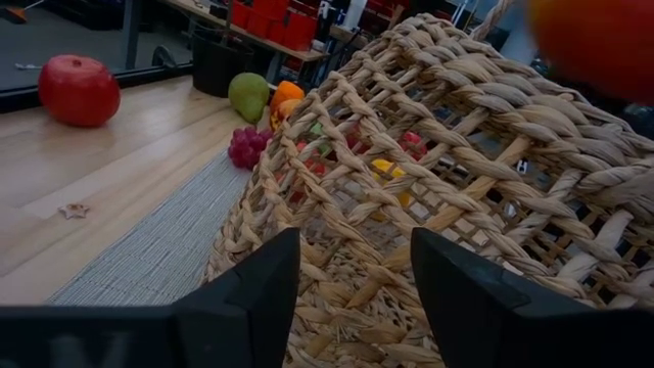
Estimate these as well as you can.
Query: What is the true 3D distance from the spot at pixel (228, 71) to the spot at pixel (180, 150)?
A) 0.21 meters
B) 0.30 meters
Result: B)
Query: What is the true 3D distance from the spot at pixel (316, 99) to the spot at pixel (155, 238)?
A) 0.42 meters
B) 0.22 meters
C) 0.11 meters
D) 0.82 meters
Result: B)
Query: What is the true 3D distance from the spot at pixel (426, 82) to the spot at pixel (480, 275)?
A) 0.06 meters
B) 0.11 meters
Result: B)
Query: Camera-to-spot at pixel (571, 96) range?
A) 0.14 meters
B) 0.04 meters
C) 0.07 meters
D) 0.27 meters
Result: A)
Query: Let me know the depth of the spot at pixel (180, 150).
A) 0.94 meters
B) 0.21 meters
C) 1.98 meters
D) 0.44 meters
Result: D)
